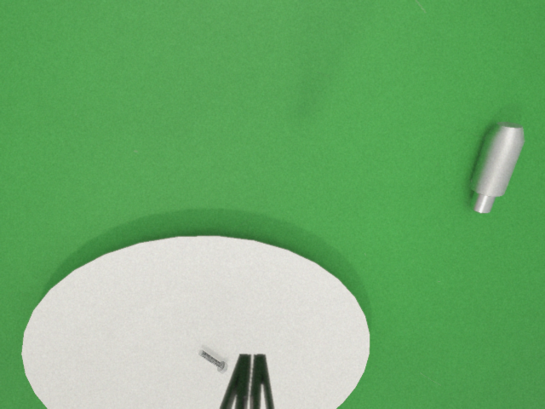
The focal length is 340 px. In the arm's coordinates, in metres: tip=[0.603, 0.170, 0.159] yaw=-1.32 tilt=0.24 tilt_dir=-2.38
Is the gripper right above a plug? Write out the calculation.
Plug: pixel (496, 164)
Spot straight below the gripper: (244, 217)
Error right in the image ≈ 0.133 m
Error up in the image ≈ 0.034 m
Image right, in the arm's axes = (cos(yaw), sin(yaw)) = (cos(-1.32), sin(-1.32)) = (0.248, -0.969)
Image up, in the arm's axes = (-sin(yaw), cos(yaw)) = (0.969, 0.248)
Move = error right * image right + error up * image up = 0.133 * (0.248, -0.969) + 0.034 * (0.969, 0.248) = (0.066, -0.120) m
Goal = tip + move = (0.603, 0.170) + (0.066, -0.120) = (0.669, 0.050) m
Distance to move = sqrt(0.066^2 + (-0.120)^2) = 0.137 m
Lined up (within 0.02 m)? 0.137 >= 0.02, so no
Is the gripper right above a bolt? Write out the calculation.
Bolt: pixel (215, 362)
Spot straight below the gripper: (244, 217)
Error right in the image ≈ -0.025 m
Error up in the image ≈ -0.114 m
Image right, in the arm's axes = (cos(yaw), sin(yaw)) = (cos(-1.32), sin(-1.32)) = (0.248, -0.969)
Image up, in the arm's axes = (-sin(yaw), cos(yaw)) = (0.969, 0.248)
Move = error right * image right + error up * image up = -0.025 * (0.248, -0.969) + (-0.114) * (0.969, 0.248) = (-0.117, -0.004) m
Goal = tip + move = (0.603, 0.170) + (-0.117, -0.004) = (0.486, 0.166) m
Distance to move = sqrt((-0.117)^2 + (-0.004)^2) = 0.117 m
Lined up (within 0.02 m)? 0.117 >= 0.02, so no
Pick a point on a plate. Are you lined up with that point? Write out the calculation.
Plate: pixel (184, 308)
Spot straight below the gripper: (244, 217)
Error right in the image ≈ -0.041 m
Error up in the image ≈ -0.065 m
Image right, in the arm's axes = (cos(yaw), sin(yaw)) = (cos(-1.32), sin(-1.32)) = (0.248, -0.969)
Image up, in the arm's axes = (-sin(yaw), cos(yaw)) = (0.969, 0.248)
Move = error right * image right + error up * image up = -0.041 * (0.248, -0.969) + (-0.065) * (0.969, 0.248) = (-0.073, 0.024) m
Goal = tip + move = (0.603, 0.170) + (-0.073, 0.024) = (0.530, 0.194) m
Distance to move = sqrt((-0.073)^2 + 0.024^2) = 0.077 m
Lined up (within 0.02 m)? 0.077 >= 0.02, so no
